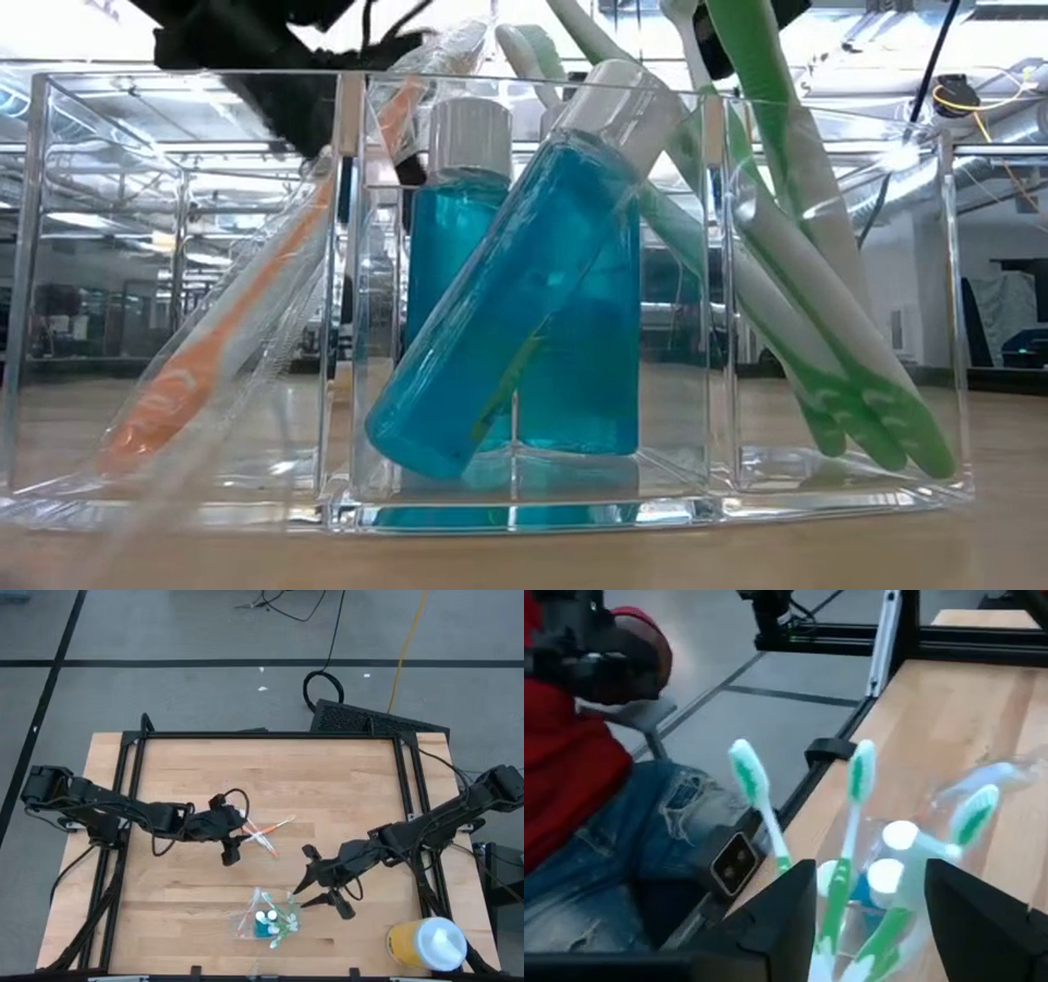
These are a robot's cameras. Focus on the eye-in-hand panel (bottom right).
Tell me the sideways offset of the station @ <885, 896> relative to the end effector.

0.7 inches to the right

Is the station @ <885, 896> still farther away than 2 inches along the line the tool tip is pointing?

yes

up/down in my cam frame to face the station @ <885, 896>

down

